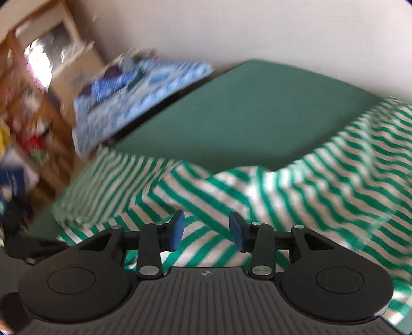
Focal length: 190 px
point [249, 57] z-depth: 474 mm
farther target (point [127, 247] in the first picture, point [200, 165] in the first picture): point [200, 165] in the first picture
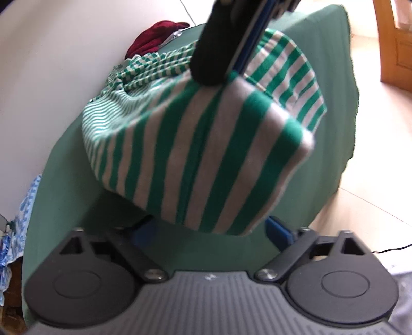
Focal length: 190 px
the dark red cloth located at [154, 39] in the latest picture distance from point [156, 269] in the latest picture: 800 mm
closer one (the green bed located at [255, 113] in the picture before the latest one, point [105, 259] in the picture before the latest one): point [105, 259] in the picture before the latest one
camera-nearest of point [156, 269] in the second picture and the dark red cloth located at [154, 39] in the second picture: point [156, 269] in the second picture
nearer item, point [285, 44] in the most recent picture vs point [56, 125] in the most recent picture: point [285, 44] in the most recent picture
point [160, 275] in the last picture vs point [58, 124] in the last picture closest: point [160, 275] in the last picture
